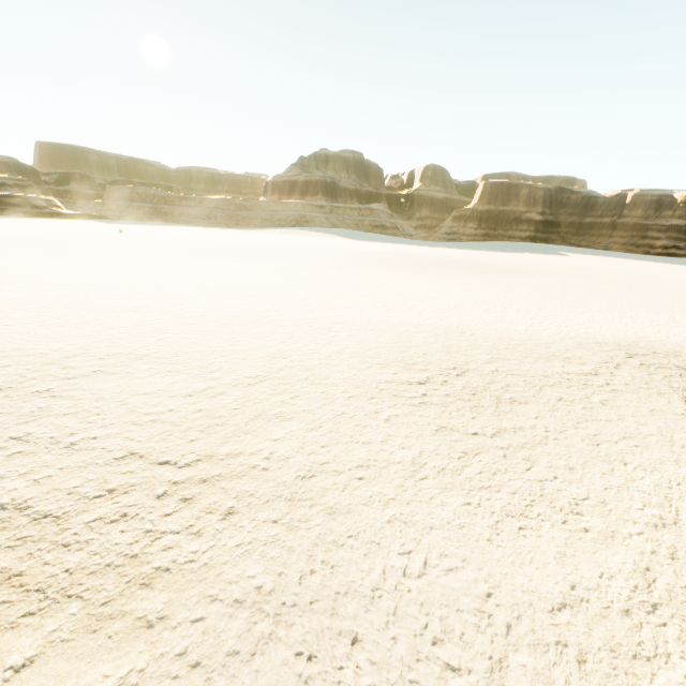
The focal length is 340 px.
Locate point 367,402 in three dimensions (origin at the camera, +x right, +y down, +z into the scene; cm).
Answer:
(36, 89, 511)

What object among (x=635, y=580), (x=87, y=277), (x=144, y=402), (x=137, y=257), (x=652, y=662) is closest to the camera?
(x=652, y=662)

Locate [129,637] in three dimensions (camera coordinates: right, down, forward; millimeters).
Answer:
(-1308, 1799, 2098)

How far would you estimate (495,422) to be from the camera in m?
4.77

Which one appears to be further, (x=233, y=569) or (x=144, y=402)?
(x=144, y=402)

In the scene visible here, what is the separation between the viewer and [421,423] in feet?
15.2

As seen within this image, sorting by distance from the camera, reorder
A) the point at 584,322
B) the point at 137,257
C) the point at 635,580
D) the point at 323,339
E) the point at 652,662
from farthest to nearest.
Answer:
the point at 137,257
the point at 584,322
the point at 323,339
the point at 635,580
the point at 652,662

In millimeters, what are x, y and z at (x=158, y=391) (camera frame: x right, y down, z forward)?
(-2721, 718, 5047)

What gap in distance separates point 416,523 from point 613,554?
64.0 inches

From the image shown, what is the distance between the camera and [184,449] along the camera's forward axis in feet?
12.6

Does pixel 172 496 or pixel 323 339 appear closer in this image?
pixel 172 496

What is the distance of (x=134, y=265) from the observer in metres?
17.4

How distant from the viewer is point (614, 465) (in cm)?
401

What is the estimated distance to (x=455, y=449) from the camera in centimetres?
412

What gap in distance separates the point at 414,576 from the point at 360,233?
81.1m

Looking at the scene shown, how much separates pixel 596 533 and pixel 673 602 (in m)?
0.61

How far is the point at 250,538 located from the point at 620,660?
102 inches

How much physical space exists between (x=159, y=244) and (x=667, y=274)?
47.2 m

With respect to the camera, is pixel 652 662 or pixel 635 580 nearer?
pixel 652 662

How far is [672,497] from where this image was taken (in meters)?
3.55

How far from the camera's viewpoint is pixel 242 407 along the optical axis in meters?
4.75

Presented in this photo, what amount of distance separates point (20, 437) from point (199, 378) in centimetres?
219

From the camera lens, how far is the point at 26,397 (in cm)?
469
